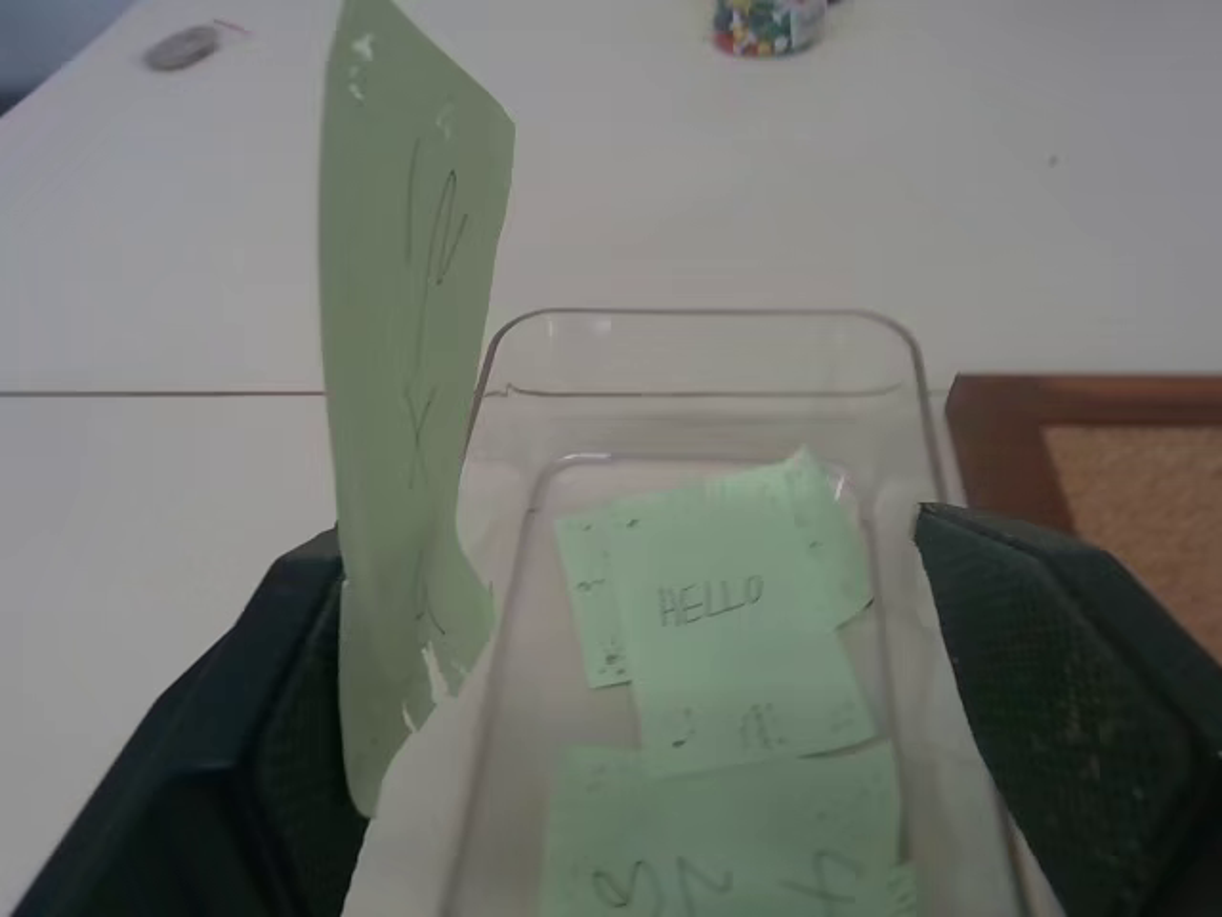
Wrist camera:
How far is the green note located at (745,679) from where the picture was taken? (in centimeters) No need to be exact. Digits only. 18
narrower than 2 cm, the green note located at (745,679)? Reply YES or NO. NO
